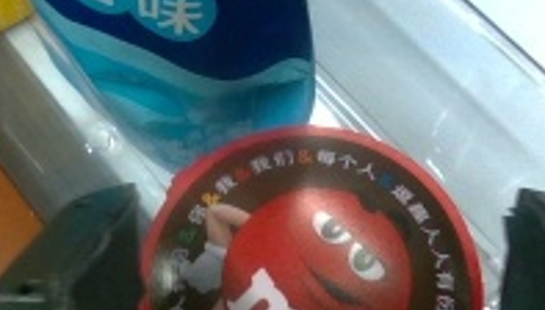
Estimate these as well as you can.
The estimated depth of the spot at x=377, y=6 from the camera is 23 centimetres.
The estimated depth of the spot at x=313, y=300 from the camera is 10 centimetres.
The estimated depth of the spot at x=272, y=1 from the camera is 10 centimetres.
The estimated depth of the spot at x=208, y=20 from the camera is 10 centimetres.
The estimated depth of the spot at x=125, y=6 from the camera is 11 centimetres.
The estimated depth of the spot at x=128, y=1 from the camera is 10 centimetres.
